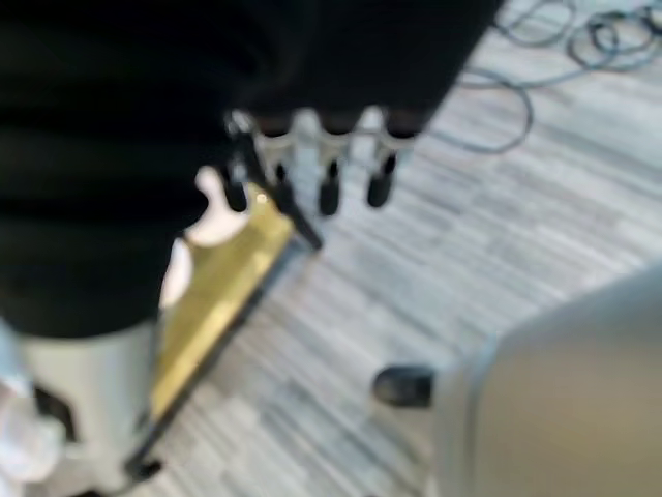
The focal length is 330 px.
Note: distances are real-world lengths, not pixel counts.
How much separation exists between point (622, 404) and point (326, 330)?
532 millimetres

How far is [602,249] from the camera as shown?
1.927 feet

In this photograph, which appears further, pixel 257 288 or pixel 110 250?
pixel 257 288

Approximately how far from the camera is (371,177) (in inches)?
5.52

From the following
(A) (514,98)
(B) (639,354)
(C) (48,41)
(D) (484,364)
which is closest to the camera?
(C) (48,41)

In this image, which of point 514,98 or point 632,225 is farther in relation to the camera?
point 514,98

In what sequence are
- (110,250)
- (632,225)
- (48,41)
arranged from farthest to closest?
1. (632,225)
2. (110,250)
3. (48,41)

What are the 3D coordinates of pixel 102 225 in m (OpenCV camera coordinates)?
(-0.045, -0.008, 0.070)

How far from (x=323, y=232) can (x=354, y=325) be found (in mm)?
217

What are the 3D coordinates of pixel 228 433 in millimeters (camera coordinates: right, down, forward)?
(-167, 321, 624)

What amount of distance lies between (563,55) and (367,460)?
950mm

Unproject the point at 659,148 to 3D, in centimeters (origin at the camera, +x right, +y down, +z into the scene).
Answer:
(66.7, -22.5, 62.4)

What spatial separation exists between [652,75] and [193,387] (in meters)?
1.166

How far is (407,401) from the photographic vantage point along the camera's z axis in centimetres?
55.4

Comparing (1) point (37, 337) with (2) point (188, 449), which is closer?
(1) point (37, 337)

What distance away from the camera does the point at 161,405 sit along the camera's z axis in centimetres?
57.3

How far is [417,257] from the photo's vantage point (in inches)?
25.80

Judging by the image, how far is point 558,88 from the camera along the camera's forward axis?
2.338 feet

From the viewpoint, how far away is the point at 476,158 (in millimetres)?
699

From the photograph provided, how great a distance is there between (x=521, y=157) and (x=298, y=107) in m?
0.747

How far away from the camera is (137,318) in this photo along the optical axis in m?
0.092

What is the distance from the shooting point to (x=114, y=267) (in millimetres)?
78
